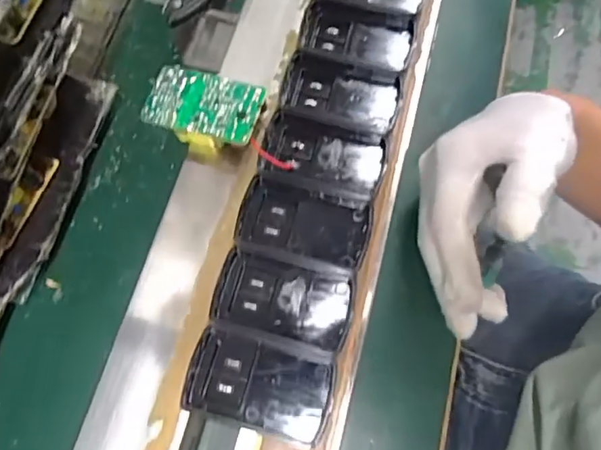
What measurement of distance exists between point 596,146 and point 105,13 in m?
0.357

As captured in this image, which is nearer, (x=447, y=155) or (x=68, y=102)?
(x=447, y=155)

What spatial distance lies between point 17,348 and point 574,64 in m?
1.381

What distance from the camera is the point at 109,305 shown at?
31.7cm

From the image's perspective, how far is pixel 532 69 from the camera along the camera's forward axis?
127.6 centimetres

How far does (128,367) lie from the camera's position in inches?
9.77

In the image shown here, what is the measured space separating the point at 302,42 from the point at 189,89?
0.078 m

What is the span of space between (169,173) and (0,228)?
106mm

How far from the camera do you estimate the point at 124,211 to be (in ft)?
1.102

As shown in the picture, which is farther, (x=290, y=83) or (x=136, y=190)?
(x=136, y=190)

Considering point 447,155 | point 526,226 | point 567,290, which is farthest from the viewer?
point 567,290

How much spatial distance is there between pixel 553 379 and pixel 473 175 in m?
0.209

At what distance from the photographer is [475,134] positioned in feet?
0.897

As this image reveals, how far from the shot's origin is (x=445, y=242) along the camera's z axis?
0.257 metres

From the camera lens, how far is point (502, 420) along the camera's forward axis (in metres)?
0.411

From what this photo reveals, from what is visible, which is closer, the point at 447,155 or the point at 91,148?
the point at 447,155

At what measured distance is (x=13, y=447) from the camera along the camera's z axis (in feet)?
0.937

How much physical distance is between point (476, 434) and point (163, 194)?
0.324 meters

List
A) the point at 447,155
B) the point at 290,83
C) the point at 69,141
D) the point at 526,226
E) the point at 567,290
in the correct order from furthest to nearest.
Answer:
the point at 567,290 > the point at 69,141 > the point at 290,83 > the point at 447,155 > the point at 526,226

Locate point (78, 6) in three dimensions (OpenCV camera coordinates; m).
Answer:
(-0.161, -0.158, 0.362)

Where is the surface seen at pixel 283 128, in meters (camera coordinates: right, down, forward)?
(-0.010, -0.056, 0.289)

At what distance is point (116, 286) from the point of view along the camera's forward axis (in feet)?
1.053

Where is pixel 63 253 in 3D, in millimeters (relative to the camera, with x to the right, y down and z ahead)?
(-154, 18, 326)
